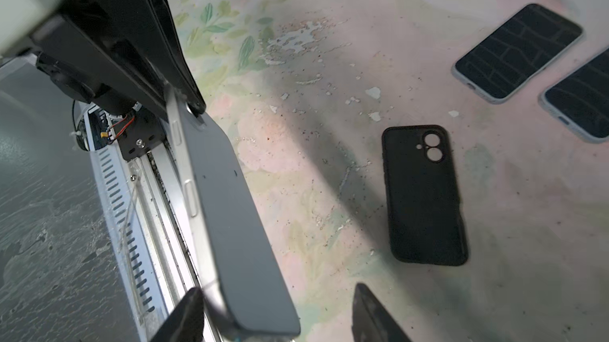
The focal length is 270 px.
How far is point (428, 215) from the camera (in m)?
0.306
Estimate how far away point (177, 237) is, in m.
0.358
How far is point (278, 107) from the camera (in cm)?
40.0
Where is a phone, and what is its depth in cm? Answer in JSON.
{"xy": [523, 46], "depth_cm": 35.1}
